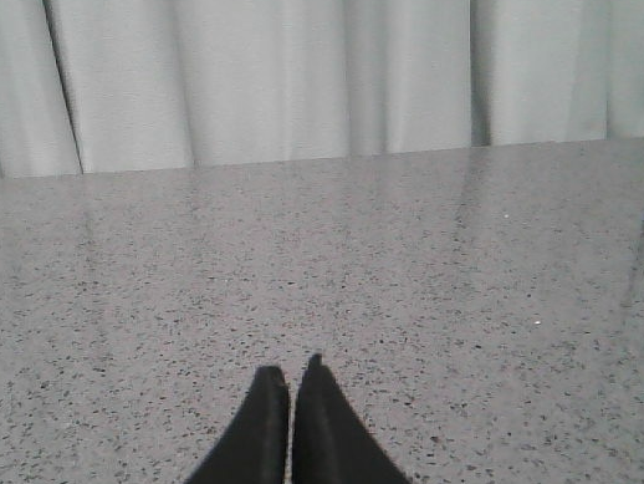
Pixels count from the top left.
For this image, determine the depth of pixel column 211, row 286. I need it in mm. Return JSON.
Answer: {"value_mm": 360}
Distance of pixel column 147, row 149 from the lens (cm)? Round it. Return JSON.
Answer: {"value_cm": 58}
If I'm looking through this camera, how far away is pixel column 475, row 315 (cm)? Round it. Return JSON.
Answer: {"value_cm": 33}
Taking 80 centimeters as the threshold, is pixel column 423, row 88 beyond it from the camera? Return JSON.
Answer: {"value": false}
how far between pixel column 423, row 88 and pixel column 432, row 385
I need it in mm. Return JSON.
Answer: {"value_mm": 408}
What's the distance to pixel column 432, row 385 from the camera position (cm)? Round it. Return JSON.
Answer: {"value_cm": 27}
